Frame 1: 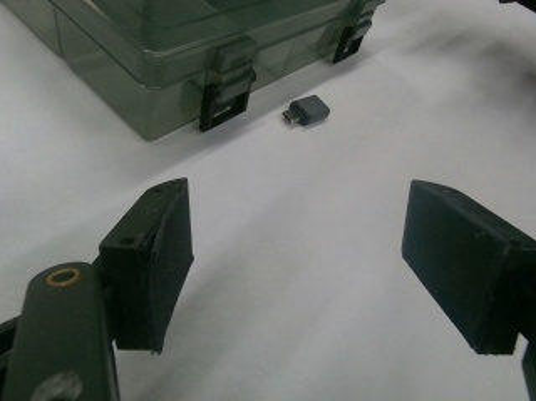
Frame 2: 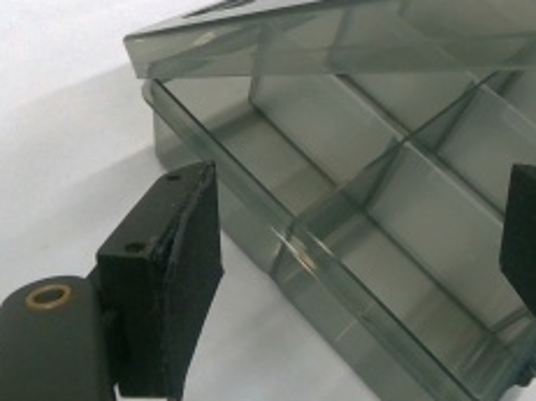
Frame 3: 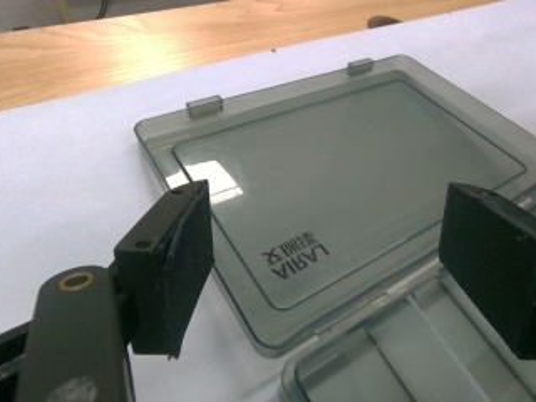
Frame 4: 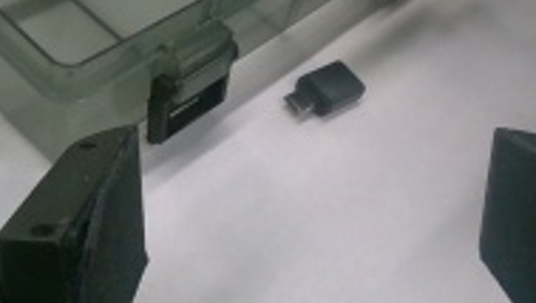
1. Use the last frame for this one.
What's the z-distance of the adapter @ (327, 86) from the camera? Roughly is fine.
8 in
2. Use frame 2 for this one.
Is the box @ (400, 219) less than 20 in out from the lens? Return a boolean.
true
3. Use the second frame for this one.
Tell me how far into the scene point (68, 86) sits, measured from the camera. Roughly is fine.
8 in
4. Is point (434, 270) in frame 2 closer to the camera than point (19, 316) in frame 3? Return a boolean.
false
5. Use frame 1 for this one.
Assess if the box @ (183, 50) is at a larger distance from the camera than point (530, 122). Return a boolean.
false
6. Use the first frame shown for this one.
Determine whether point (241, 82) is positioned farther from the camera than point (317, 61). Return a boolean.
false
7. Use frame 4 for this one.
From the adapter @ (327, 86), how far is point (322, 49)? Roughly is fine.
1 in
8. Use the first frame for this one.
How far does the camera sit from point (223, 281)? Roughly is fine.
5 in
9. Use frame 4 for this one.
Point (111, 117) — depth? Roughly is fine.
6 in
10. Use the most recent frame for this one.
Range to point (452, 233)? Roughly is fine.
7 in
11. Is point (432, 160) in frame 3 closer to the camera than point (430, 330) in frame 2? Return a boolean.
false
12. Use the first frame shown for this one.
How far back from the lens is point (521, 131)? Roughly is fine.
11 in
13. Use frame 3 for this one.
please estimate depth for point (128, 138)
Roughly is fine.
8 in
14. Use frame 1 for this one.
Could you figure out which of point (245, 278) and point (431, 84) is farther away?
point (431, 84)
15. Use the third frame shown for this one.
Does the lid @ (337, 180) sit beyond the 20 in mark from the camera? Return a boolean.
false
